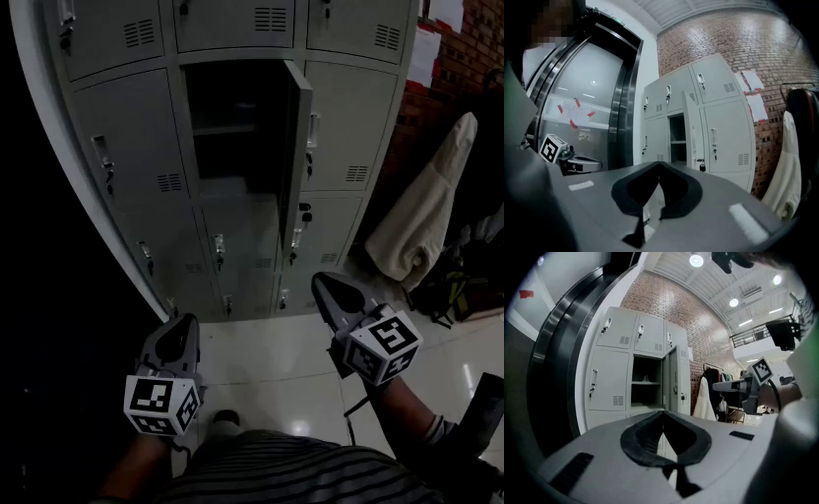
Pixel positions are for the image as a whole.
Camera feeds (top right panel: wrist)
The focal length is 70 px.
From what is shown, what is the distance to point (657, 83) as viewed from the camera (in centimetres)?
75.1

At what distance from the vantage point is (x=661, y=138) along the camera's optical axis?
0.611 meters

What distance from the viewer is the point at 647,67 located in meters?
1.107

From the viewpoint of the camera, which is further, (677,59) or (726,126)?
(677,59)

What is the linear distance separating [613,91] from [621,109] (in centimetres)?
27.6

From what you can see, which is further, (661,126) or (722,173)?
(661,126)

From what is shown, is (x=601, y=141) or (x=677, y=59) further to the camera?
(x=677, y=59)

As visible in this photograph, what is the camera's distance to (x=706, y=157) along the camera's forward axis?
15.33 inches

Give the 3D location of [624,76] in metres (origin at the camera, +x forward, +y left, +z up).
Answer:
(0.917, 0.544, 0.705)

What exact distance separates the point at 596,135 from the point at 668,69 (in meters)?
1.522

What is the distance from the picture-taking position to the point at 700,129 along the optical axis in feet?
1.358

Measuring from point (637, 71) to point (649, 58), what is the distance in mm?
732

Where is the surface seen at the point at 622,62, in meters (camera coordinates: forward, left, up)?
(0.910, 0.627, 0.993)

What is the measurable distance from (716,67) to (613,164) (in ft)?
4.229

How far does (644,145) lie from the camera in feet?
2.336

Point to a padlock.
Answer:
(701, 167)

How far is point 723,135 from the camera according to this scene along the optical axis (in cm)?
35.7

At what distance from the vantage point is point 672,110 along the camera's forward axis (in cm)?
59.1
